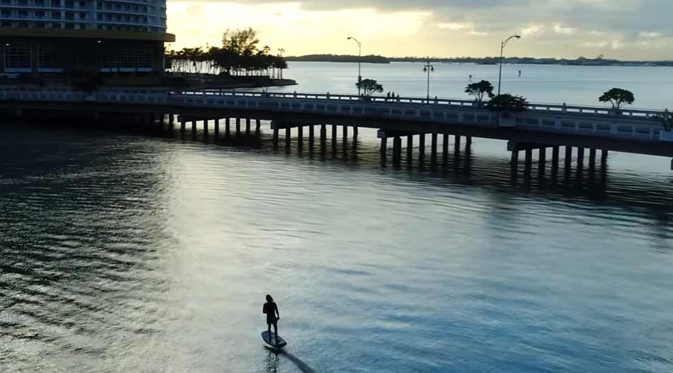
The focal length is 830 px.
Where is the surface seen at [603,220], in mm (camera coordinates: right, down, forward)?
(14986, 1934, 48553)

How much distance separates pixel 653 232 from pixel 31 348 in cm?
3339

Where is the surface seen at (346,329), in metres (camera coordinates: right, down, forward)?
(0.32, 4.75, 27.66)

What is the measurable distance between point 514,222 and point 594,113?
1541 inches

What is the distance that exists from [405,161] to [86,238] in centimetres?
4078

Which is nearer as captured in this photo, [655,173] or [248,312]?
[248,312]

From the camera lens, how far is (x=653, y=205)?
54.4m

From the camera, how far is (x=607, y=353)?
2651 cm

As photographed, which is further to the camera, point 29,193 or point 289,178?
point 289,178

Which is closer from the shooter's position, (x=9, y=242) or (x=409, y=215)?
(x=9, y=242)

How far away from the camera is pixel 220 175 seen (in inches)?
2543

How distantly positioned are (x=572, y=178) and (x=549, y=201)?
1213 centimetres

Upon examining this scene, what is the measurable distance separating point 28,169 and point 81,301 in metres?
39.0

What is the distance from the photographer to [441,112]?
76.9 metres

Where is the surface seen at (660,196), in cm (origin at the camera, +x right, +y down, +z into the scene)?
(2156, 70, 5802)

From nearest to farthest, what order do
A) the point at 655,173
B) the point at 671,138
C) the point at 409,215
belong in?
the point at 409,215, the point at 671,138, the point at 655,173

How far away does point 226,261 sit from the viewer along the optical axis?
120ft

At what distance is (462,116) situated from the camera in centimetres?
7513

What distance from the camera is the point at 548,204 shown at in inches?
2116

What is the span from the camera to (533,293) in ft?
107

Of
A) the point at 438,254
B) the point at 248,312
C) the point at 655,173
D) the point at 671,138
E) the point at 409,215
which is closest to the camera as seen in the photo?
the point at 248,312

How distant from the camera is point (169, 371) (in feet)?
77.4

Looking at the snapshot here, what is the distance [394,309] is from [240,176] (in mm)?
35601
